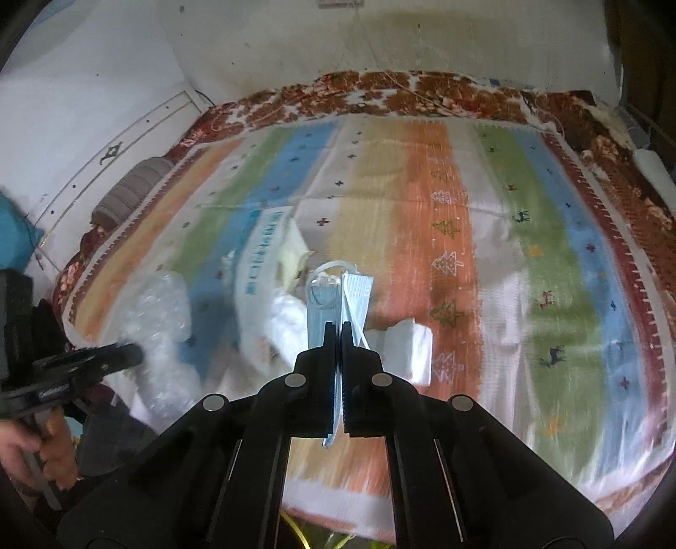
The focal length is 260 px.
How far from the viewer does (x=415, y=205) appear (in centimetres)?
39.3

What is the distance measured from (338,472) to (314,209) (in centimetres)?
38.7

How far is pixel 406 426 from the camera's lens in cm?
5.7

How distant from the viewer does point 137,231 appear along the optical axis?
585 millimetres

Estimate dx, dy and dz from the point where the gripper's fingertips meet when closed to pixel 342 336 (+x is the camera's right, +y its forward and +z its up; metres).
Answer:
(0.002, -0.025, 0.008)

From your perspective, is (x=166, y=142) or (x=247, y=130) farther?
(x=166, y=142)

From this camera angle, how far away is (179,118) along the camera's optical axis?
1026 mm

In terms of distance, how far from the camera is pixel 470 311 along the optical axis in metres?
0.274

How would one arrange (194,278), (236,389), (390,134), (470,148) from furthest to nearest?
1. (390,134)
2. (470,148)
3. (194,278)
4. (236,389)

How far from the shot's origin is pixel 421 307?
0.293 meters

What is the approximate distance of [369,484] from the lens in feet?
0.581

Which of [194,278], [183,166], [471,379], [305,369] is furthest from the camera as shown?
[183,166]

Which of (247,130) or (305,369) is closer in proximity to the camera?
(305,369)

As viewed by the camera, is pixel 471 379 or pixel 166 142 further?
pixel 166 142

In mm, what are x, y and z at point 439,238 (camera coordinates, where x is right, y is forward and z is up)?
(147, 346, 40)

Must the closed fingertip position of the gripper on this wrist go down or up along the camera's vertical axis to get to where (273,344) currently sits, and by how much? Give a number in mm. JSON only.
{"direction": "down", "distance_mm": 32}

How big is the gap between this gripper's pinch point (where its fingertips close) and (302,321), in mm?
110

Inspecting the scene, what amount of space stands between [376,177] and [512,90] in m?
0.740

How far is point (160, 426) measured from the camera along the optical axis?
246 millimetres

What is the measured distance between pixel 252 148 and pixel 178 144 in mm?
624

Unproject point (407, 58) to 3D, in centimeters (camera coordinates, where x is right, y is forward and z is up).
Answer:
(27.9, 73.9, 81.4)

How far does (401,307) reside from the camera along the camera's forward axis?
0.976ft

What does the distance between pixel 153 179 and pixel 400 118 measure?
89.3cm

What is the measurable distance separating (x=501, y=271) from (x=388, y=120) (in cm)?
56.3

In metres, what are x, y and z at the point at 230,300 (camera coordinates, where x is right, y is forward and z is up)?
(-0.152, 0.354, -0.049)

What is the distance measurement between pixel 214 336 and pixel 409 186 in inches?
15.39

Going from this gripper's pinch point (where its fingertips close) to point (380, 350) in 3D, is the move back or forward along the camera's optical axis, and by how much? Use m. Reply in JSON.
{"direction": "forward", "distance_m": 0.128}
